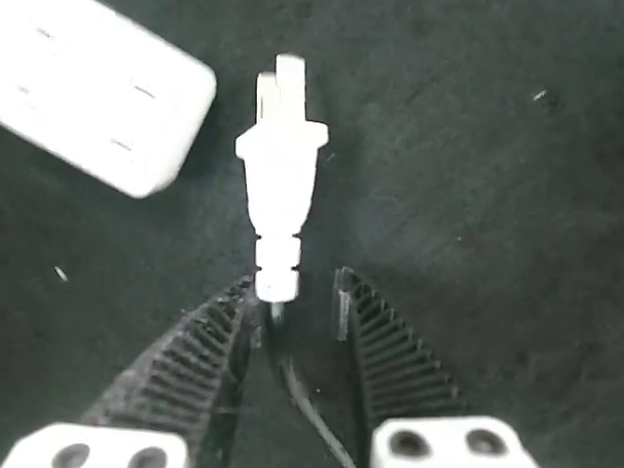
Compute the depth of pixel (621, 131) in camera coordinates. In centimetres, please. 11.7 cm
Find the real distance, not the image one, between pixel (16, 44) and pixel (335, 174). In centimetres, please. 7.4 cm
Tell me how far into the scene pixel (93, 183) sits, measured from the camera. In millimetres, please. 119 mm
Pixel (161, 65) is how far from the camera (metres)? 0.093 m
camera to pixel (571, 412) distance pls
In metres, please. 0.140 m
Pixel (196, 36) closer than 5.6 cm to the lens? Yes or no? no
